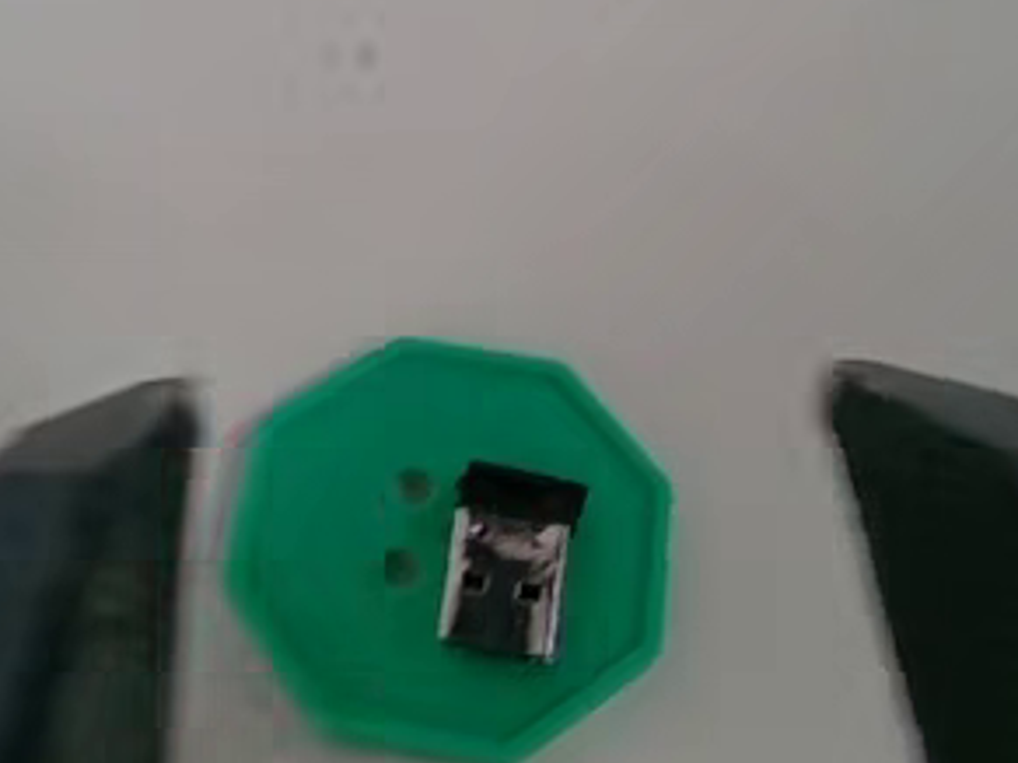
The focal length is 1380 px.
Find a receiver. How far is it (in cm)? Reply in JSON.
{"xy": [502, 568], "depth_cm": 14.2}
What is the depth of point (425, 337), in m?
0.162
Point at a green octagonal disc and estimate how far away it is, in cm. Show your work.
Location: (351, 582)
Edge pixels: (230, 525), (671, 580)
Apparent span = sqrt((671 - 230)^2 + (580 - 525)^2) = 444 px
Actual span ≈ 4.7 cm
Depth = focal length * actual span / apparent span = 1380 * 4.7 / 444 = 14.6 cm
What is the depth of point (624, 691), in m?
0.137
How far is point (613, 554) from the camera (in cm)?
14.5
